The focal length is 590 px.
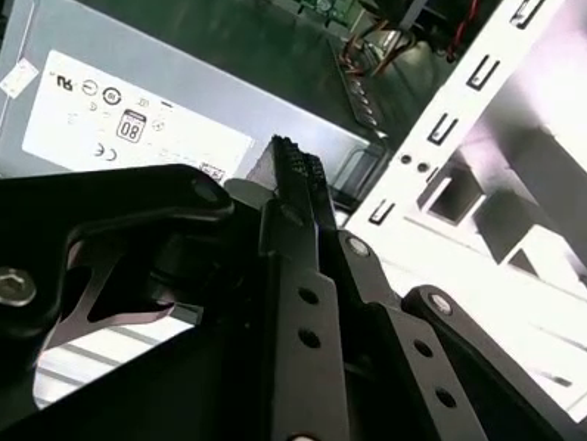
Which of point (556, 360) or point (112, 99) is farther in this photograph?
point (556, 360)

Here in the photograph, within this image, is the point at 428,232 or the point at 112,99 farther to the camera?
the point at 428,232

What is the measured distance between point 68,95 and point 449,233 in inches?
12.04

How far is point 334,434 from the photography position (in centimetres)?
7.0

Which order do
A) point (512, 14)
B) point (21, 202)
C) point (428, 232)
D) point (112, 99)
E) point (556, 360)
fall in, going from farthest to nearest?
point (556, 360), point (428, 232), point (112, 99), point (512, 14), point (21, 202)

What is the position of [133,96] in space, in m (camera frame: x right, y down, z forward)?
(-0.058, -0.045, 0.205)

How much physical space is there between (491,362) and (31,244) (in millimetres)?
81

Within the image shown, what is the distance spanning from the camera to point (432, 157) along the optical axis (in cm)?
20.6

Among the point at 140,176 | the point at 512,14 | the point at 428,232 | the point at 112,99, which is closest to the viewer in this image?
the point at 140,176

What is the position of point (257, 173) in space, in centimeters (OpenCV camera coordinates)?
(-1.0, -1.3, 15.8)

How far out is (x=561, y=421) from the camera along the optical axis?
99 millimetres

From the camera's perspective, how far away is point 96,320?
0.100 m

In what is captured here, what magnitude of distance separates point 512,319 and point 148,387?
45.6 cm

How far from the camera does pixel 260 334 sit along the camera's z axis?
0.083m

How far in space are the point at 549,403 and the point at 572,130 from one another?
1.074 feet

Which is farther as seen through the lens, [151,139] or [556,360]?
[556,360]

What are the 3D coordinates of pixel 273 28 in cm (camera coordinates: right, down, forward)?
(-1.0, -9.5, 28.7)

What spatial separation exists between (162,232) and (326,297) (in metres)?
0.032

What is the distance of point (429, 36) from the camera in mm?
203

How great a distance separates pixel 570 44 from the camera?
35.8 cm

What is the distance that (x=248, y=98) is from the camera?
0.208 meters

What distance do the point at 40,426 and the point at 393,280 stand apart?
0.410 meters

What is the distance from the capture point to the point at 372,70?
26.5cm
